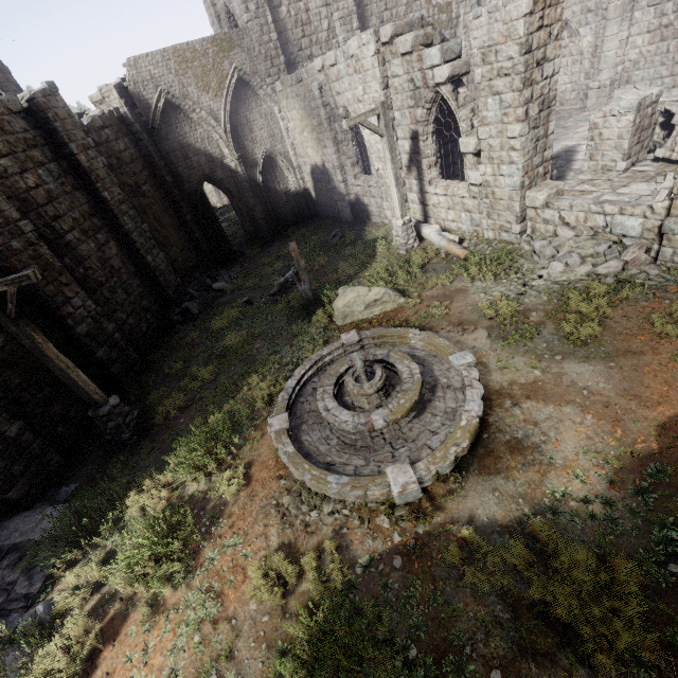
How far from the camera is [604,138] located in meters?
11.4

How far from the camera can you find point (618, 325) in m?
6.62

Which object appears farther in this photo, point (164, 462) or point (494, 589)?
point (164, 462)

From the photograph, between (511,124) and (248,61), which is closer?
(511,124)

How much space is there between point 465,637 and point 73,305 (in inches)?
488

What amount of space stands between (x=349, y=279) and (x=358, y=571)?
9.52 m

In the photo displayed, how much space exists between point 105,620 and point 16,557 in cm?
313

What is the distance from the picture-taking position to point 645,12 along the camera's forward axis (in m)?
15.6

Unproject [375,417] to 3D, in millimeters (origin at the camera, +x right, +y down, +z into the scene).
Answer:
(634, 1370, 5883)

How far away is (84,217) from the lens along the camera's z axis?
39.5 feet

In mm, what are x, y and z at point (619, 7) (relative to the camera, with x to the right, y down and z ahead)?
(13160, -15549, 15922)

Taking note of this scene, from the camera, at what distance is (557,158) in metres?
14.3

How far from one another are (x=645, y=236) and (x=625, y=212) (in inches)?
28.0

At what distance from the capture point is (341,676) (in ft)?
11.9

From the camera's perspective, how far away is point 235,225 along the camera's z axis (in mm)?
28469

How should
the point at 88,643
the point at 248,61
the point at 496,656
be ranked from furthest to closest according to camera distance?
the point at 248,61, the point at 88,643, the point at 496,656

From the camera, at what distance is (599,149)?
1166 centimetres

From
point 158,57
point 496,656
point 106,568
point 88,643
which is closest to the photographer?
point 496,656

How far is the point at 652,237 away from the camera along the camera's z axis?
768 cm

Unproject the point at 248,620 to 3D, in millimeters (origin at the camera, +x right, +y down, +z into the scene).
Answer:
(-1266, 3931, 4738)

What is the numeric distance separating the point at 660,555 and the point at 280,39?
24.4m

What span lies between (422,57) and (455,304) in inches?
303

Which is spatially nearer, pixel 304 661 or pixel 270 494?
pixel 304 661
